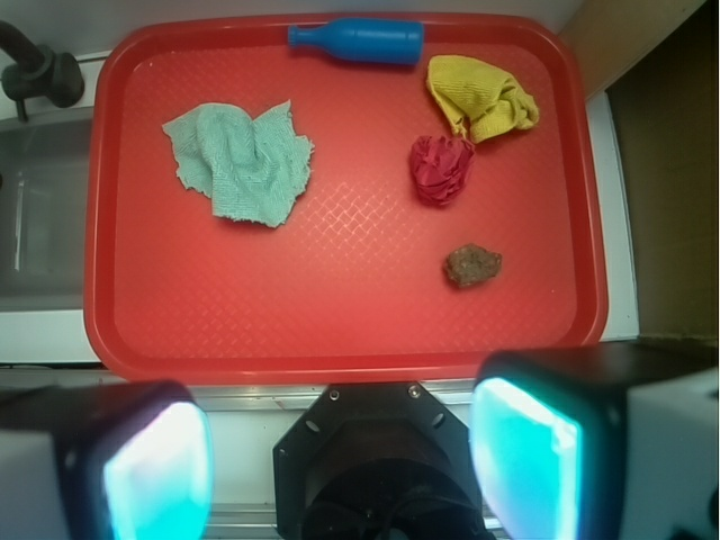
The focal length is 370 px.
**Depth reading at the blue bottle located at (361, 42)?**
About 304 millimetres.

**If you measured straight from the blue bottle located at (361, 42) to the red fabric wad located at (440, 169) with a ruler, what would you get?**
About 130 millimetres.

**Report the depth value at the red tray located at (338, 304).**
About 304 millimetres.

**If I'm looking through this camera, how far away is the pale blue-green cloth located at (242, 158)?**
About 299 millimetres.

